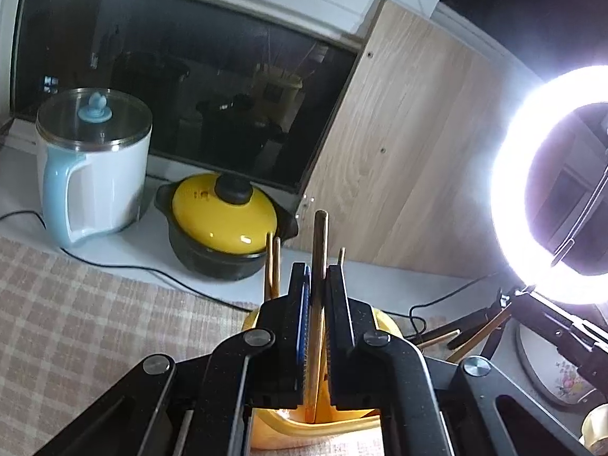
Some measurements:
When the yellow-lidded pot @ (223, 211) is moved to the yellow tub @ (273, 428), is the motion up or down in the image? down
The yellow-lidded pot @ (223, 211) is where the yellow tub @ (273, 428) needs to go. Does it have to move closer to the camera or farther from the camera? farther
